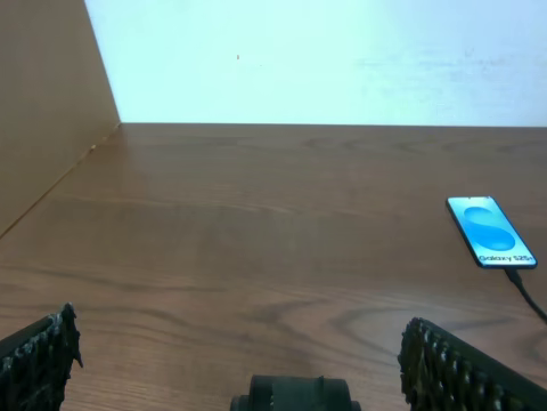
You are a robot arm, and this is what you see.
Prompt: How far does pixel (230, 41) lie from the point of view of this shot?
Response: about 0.820 metres

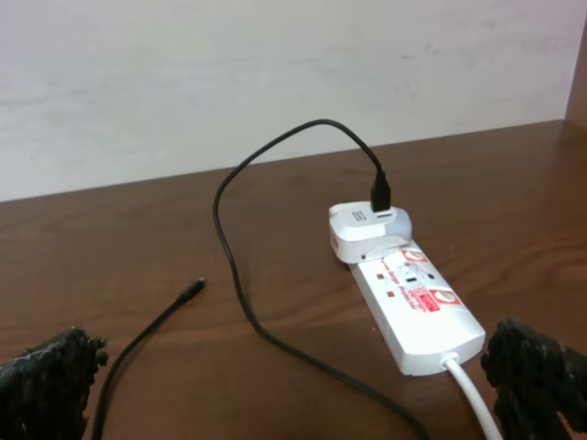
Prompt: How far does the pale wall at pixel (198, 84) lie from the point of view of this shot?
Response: about 0.546 metres

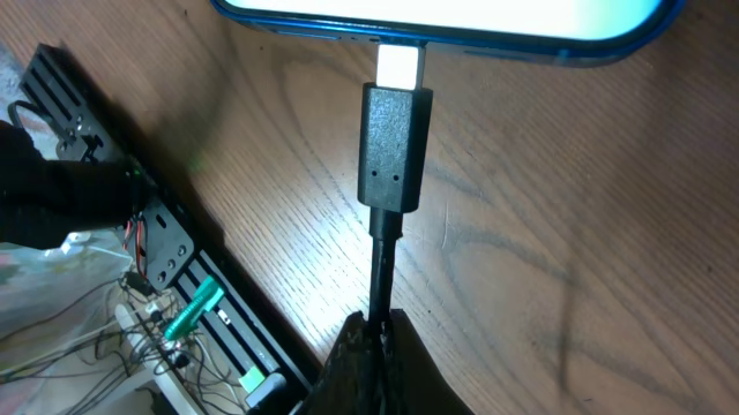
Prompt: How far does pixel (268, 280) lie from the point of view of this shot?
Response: about 0.344 metres

